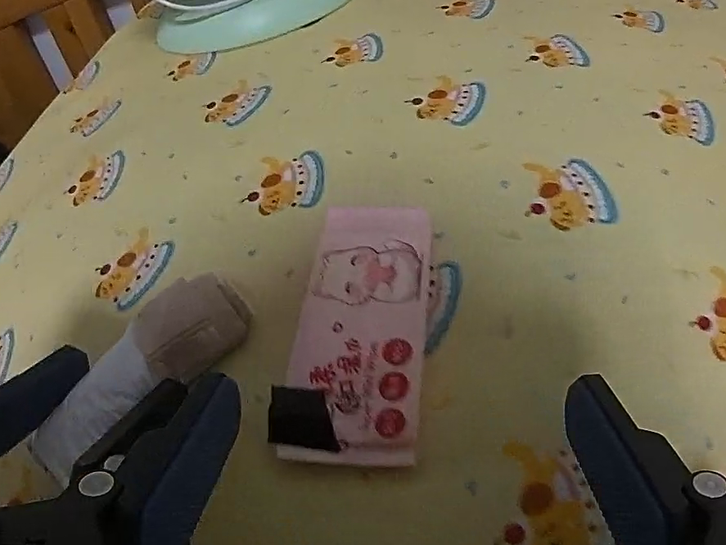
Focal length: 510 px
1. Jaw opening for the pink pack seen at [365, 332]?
Around 40 mm.
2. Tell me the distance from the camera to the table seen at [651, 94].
Around 230 mm.
